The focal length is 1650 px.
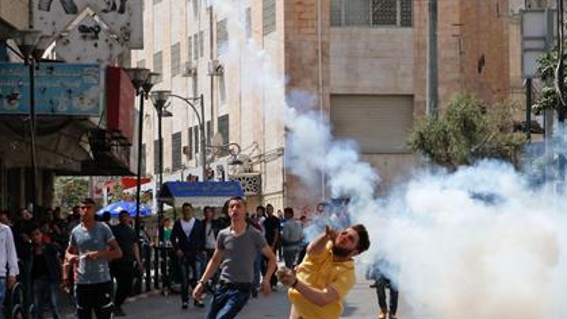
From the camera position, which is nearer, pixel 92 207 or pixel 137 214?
pixel 92 207

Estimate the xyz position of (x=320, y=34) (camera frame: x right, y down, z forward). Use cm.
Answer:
(134, -459, 6068)

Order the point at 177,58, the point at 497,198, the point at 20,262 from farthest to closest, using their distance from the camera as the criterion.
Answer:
the point at 177,58
the point at 20,262
the point at 497,198

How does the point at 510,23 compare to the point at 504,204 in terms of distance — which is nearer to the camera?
the point at 504,204

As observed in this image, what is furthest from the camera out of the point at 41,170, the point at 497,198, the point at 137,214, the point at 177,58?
the point at 177,58

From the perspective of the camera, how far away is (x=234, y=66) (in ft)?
215

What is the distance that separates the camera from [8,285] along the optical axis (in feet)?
61.9

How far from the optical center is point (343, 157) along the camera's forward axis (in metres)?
56.9

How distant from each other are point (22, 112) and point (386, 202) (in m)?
7.31

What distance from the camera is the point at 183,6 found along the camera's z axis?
72.1 metres

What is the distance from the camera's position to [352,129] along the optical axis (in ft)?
200

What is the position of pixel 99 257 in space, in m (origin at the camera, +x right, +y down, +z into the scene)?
(-1.85, 0.99, 16.61)

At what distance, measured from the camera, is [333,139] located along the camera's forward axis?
6157 cm

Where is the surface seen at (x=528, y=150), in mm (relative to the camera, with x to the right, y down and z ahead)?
(5304, -190, 35871)

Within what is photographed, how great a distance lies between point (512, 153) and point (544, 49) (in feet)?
93.5

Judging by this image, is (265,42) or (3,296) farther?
(265,42)

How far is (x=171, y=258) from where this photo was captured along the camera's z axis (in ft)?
119

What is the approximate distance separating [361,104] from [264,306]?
32.9 metres

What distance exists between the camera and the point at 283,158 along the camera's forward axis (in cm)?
5910

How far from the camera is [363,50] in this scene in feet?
200

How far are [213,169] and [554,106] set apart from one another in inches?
1634

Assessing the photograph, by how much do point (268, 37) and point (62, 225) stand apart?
30642 mm

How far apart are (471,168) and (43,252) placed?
5.75 metres
